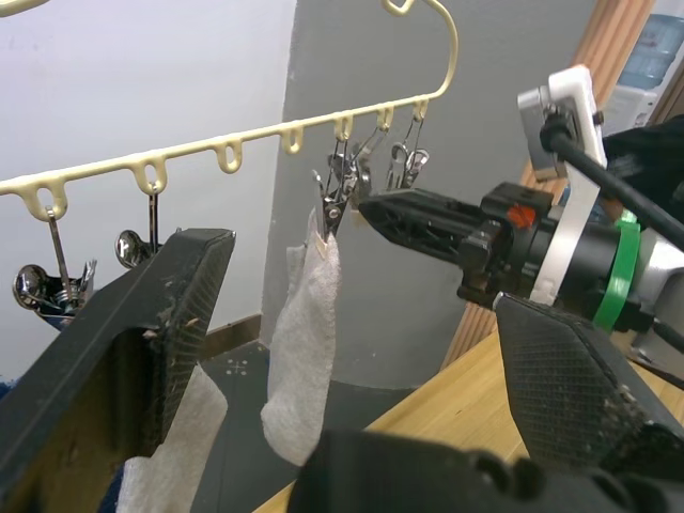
The surface at (609, 265) is it farther from camera than the surface at (257, 131)?
=> Yes.
What's the difference between how far the surface at (583, 196) is and how far the surface at (121, 326) is from the camera in millimetres?
=> 114
How much farther from the viewer is the surface at (50, 80) than the surface at (482, 364) in millimetres?
=> 169
Depth to the surface at (378, 212), please. Measure in millimetres.
=> 217
